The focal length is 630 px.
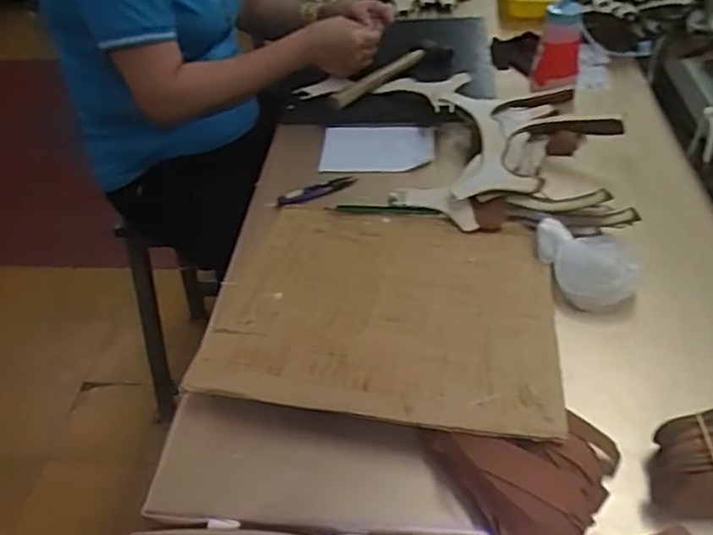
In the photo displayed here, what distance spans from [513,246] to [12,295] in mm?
1321

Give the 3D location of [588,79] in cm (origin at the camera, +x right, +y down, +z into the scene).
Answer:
(31.8, -25.8, 86.7)

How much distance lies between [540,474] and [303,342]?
0.732ft

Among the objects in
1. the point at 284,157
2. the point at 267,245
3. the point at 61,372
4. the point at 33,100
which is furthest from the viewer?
the point at 33,100

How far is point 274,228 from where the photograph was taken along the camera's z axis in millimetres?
701

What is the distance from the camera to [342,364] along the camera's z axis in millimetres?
532

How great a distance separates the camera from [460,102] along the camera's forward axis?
0.783m

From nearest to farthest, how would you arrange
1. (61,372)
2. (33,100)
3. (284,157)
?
(284,157) < (61,372) < (33,100)

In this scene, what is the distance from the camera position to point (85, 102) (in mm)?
908

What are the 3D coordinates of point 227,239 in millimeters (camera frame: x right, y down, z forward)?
(-206, -45, 1009)

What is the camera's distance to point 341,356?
539 mm

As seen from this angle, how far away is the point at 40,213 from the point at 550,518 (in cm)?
165.9

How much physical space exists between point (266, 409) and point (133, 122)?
544mm

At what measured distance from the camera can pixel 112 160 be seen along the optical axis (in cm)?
92.4

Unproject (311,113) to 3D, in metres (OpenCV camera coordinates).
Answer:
(-0.060, -0.205, 0.846)

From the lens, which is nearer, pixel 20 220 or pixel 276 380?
pixel 276 380

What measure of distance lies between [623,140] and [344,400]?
49.8 cm

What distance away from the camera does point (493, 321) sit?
56.0 cm

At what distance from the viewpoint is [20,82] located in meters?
1.617

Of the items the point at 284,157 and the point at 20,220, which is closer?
the point at 284,157

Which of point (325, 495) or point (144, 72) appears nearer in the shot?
point (325, 495)

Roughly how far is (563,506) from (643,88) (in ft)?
1.969

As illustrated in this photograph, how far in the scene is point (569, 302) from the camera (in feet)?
1.948
